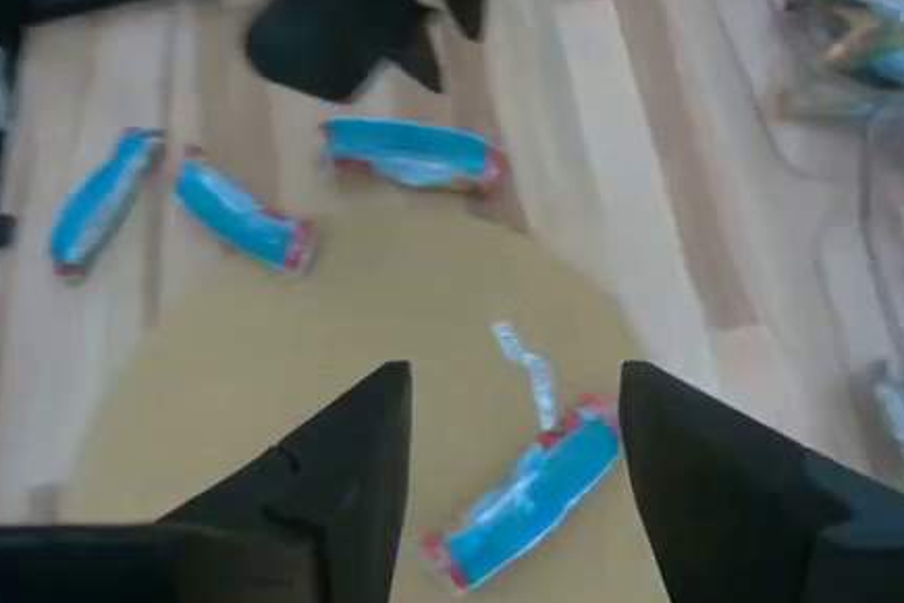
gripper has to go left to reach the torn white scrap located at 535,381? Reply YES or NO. NO
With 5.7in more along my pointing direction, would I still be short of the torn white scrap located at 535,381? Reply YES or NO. YES
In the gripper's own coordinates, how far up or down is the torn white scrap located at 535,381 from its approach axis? down 5.9in
